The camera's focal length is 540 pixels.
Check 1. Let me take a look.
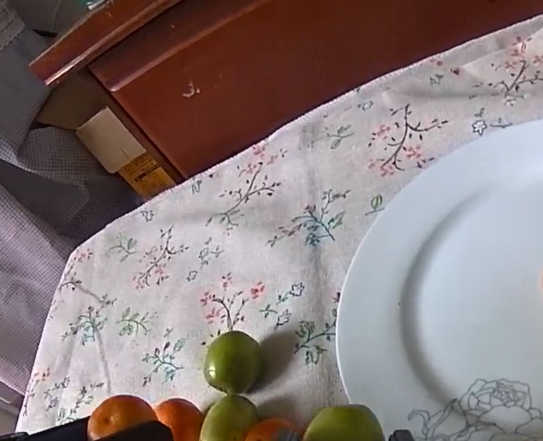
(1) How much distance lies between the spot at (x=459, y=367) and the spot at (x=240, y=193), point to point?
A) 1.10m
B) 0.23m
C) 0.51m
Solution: B)
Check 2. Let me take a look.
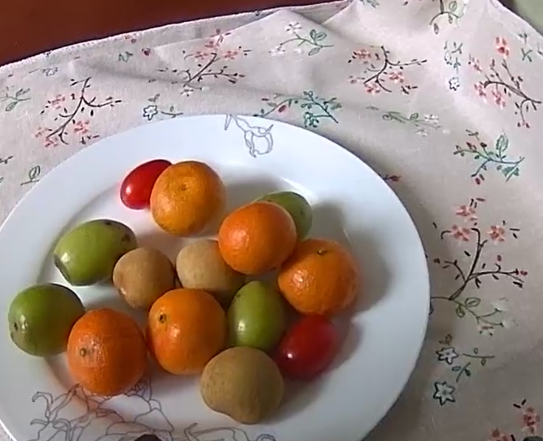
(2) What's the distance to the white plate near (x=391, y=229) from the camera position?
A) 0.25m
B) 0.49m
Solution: A)
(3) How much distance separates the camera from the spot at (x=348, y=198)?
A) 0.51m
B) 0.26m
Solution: B)
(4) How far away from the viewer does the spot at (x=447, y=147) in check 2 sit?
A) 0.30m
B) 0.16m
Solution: A)
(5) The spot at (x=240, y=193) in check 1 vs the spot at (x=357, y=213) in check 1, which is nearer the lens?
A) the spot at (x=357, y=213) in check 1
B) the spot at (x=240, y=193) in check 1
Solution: A)
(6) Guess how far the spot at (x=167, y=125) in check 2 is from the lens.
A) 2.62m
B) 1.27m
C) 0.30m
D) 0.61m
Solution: C)
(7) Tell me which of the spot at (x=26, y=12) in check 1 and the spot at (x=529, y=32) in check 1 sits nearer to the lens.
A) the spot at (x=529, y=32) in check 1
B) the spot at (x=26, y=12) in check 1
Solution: A)
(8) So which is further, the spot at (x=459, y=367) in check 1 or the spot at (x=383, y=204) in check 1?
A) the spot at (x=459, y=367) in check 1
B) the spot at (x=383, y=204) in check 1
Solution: B)
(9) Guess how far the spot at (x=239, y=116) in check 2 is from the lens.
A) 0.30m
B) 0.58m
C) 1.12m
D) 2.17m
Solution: A)
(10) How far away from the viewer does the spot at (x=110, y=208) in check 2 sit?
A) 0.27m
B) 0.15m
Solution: A)
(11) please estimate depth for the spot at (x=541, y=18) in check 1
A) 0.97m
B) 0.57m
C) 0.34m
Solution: C)
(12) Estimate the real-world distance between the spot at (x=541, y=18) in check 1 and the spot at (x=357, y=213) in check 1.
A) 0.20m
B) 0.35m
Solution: A)
